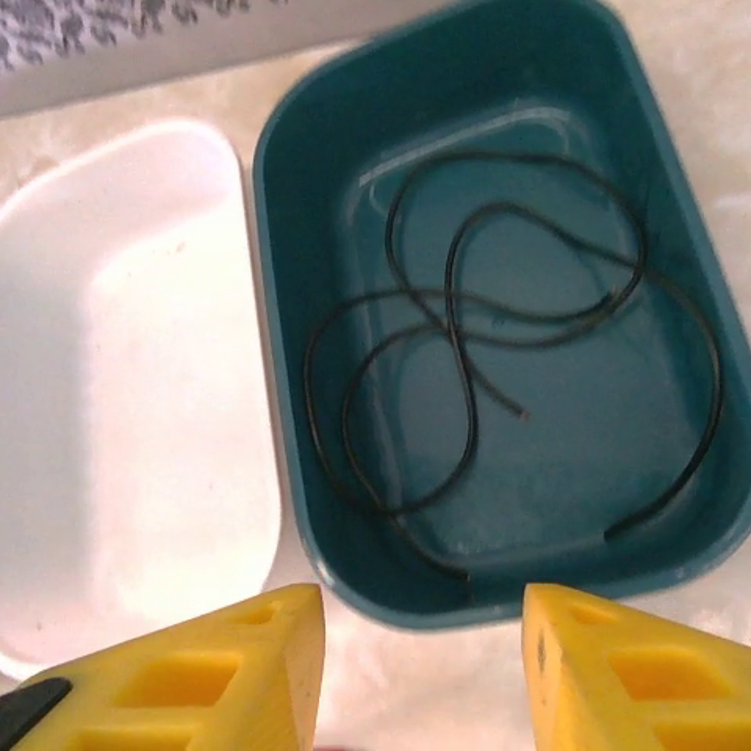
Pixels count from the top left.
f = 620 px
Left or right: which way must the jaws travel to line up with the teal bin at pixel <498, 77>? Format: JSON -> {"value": "right"}
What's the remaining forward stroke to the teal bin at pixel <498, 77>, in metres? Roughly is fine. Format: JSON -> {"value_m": 0.25}
